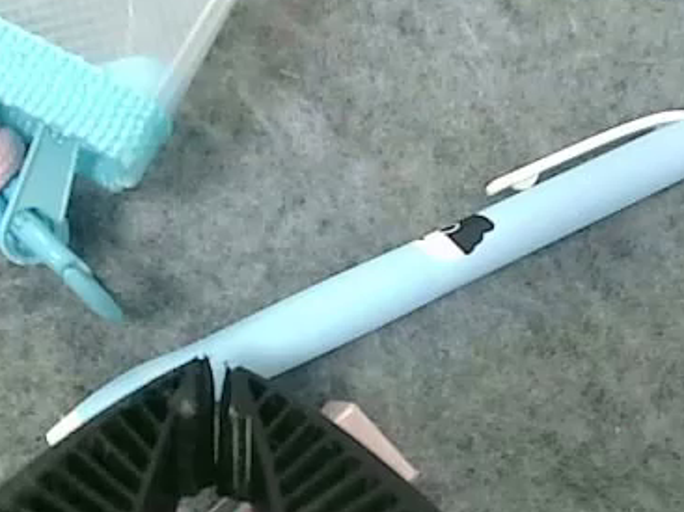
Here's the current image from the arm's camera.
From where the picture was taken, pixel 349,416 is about 5.5 inches away.
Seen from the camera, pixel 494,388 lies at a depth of 6.1 inches.
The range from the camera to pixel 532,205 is 6.0 inches.
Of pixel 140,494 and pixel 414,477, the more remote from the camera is pixel 414,477.
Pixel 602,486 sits 6.1 inches from the camera.
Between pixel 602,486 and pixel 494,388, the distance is 1.0 inches.
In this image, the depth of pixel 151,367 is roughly 5.4 inches.
